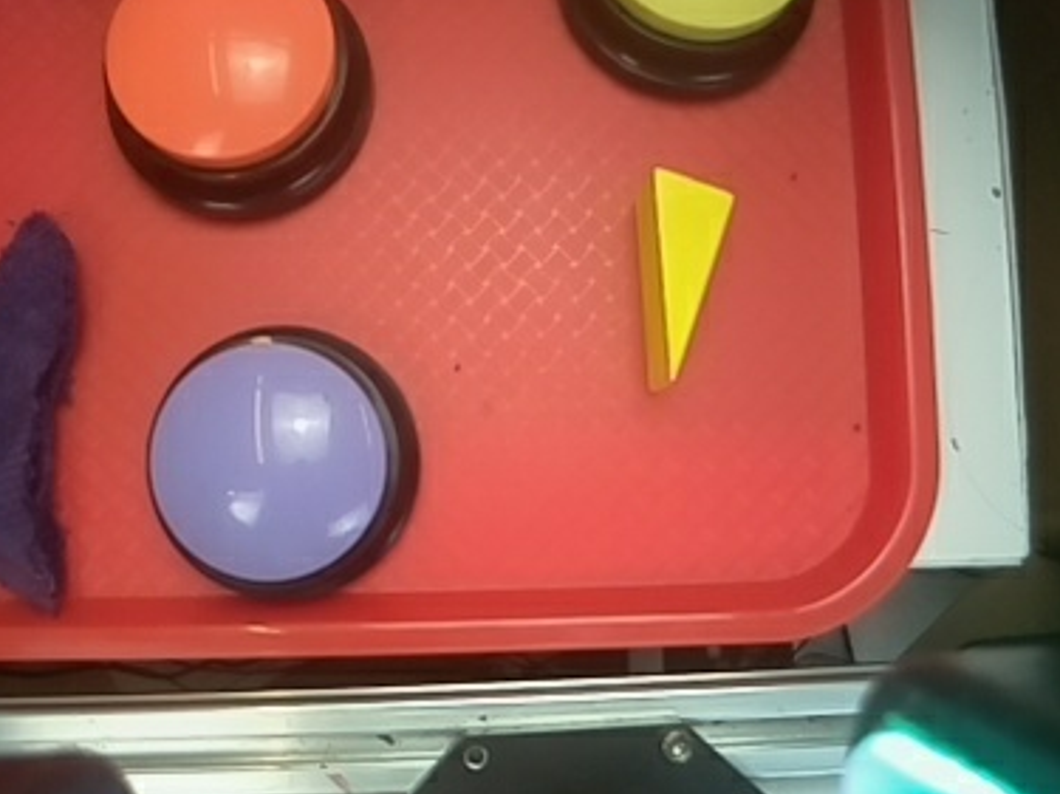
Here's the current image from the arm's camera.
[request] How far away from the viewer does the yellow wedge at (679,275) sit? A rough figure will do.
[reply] The camera is 28 centimeters from the yellow wedge at (679,275).
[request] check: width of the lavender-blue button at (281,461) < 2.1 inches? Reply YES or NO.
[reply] NO
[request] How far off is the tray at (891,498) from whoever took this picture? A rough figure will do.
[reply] The depth is 30 centimeters.
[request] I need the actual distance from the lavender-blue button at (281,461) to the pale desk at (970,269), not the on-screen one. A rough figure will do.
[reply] Around 24 centimeters.
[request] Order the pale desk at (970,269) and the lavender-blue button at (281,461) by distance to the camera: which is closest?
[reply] Closer: the lavender-blue button
